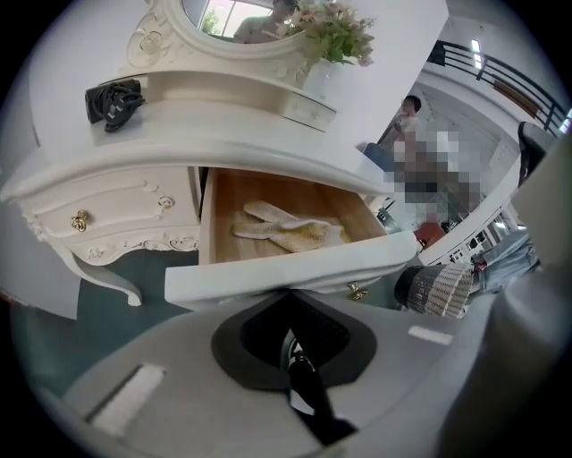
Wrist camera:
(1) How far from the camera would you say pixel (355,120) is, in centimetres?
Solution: Around 52 cm.
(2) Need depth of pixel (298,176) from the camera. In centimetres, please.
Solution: Looks like 18 cm.
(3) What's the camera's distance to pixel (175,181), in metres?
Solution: 0.14 m or so.
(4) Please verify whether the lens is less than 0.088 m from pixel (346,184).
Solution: no
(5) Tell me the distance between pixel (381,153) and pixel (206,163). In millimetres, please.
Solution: That's roughly 906 mm.
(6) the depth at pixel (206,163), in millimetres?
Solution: Somewhere near 126 mm.
